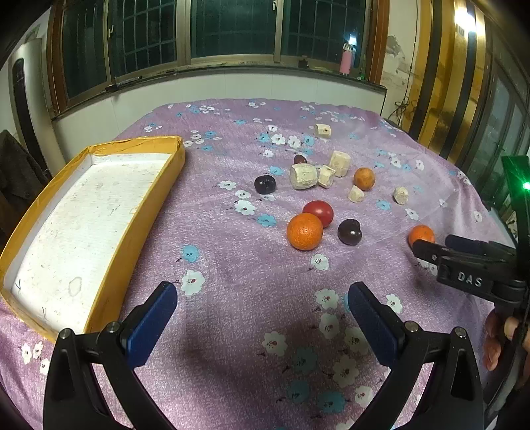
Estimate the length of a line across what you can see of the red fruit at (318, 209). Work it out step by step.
True size ≈ 3.1 cm
Edge pixels: (308, 202), (332, 220)
Size in pixels = √((332 − 308)² + (220 − 202)²) = 30 px
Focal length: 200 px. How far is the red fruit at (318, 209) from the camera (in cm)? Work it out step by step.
Depth = focal length × true size / size in pixels = 200 × 3.1 / 30 = 20.7 cm
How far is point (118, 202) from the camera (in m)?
0.220
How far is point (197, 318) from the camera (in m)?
0.139
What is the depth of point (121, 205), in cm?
21.8
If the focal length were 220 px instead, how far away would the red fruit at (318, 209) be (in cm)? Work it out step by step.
Depth = focal length × true size / size in pixels = 220 × 3.1 / 30 = 22.7 cm
